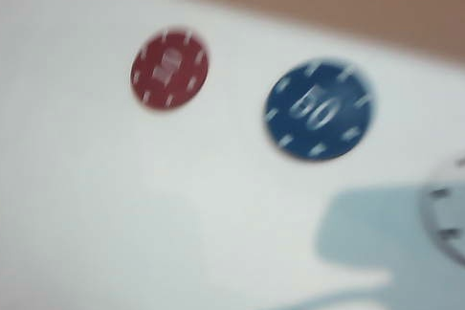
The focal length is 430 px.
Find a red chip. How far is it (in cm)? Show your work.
Pixel: (168, 74)
Edges: (140, 99), (199, 40)
Apparent size = √((199 − 140)² + (99 − 40)²) = 83 px
True size ≈ 3.7 cm
Distance = focal length × true size ÷ apparent size = 430 × 3.7 ÷ 83 = 19.2 cm
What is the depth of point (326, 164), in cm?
15.3
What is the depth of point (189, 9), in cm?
19.7
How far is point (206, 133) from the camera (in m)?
0.178
